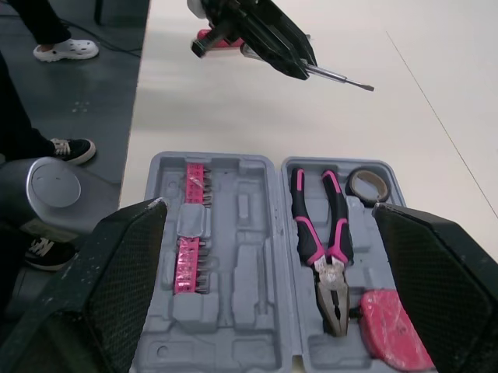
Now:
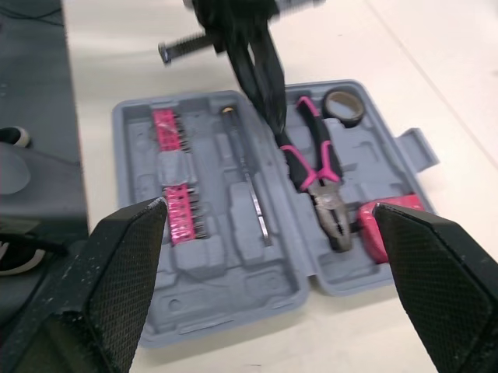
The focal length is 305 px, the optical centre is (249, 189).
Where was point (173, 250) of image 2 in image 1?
[172, 299]
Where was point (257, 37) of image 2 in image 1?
moved
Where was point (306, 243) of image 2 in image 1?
[298, 320]
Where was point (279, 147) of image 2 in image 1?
[294, 217]
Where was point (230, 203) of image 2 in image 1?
[236, 263]
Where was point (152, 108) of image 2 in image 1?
[186, 161]
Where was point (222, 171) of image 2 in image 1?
[236, 230]
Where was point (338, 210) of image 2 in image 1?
[339, 292]
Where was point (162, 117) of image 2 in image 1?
[193, 171]
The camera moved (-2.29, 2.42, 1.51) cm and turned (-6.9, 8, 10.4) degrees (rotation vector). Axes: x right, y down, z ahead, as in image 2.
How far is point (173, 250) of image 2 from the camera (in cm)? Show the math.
In image 1: (172, 299)
Lens distortion: small
With the camera's turn undone = (172, 299) rotated by (6.9, -8, -10.4) degrees = (147, 279)
Disparity in y = 279 - 250 = 29 px
Pixels from centre = 279 - 189 = 90 px
Depth = (focal length * move down - pixels from centre * move ahead) / disparity = (305 * 2.42 - 90 * 1.51) / 29 = (738.1 - 135.9) / 29 = 602.2 / 29 = 20.8 cm
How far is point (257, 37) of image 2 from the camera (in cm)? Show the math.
In image 1: it moved, so can't triangulate
Depth ≈ 21.1 cm
